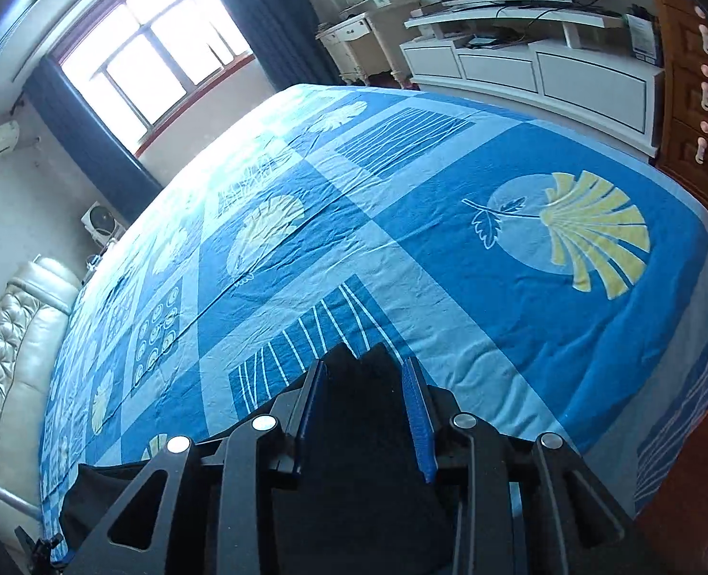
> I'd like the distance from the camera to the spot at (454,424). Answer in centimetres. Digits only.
7.1
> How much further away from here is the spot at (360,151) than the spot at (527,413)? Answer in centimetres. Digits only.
24.6
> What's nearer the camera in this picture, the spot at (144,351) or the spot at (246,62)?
spot at (144,351)
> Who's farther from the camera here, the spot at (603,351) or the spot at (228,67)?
spot at (228,67)
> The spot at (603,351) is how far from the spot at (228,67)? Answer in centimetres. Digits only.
331.1
